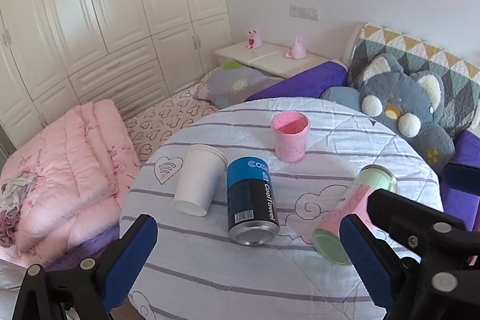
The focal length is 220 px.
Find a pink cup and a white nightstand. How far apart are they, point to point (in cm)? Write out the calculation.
Pink cup: at (291, 136), depth ≈ 34.7 cm
White nightstand: at (270, 58), depth ≈ 142.6 cm
Difference in the image plane ≈ 61.9 cm
Depth difference = 142.6 − 34.7 = 107.9 cm
Total distance = √(difference in the image plane² + depth difference²) = √(61.9² + 107.9²) = 124.4 cm
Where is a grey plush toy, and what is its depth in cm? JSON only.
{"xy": [404, 109], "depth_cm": 70.1}
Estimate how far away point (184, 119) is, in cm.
134.1
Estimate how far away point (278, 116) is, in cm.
38.5
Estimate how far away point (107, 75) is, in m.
1.534
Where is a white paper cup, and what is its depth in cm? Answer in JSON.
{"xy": [199, 180], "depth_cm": 31.3}
